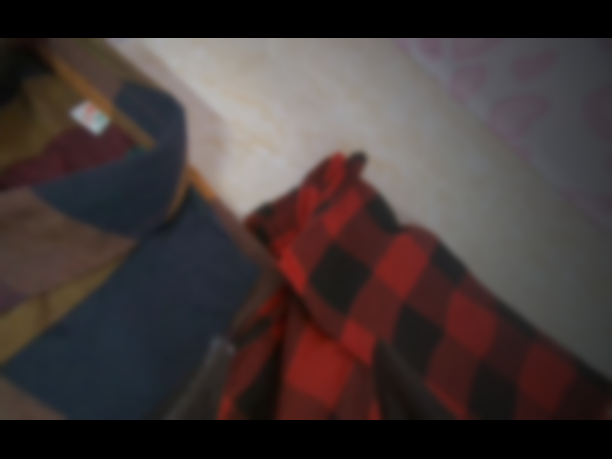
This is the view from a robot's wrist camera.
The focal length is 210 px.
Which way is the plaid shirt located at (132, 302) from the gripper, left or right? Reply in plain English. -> Easy: left.
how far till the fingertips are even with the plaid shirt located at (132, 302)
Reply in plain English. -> Something like 1.1 inches.
